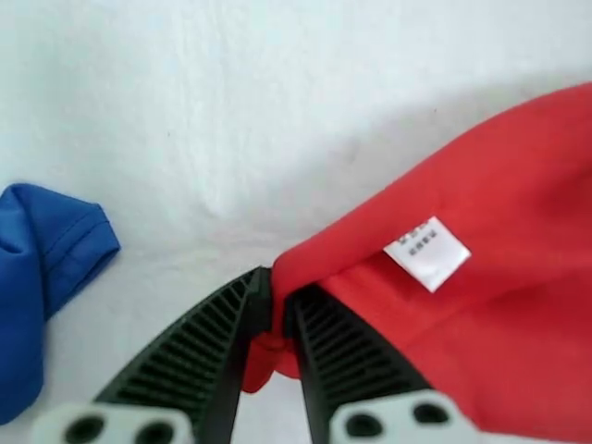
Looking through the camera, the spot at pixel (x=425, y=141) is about 0.141 m away.
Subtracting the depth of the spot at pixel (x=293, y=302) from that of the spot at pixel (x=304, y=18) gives 0.025 m.
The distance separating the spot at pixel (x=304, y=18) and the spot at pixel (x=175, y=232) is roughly 0.090 m.
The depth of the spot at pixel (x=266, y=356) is 0.137 m.
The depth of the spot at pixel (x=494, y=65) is 0.137 m.
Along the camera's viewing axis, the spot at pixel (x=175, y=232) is 0.157 m out.
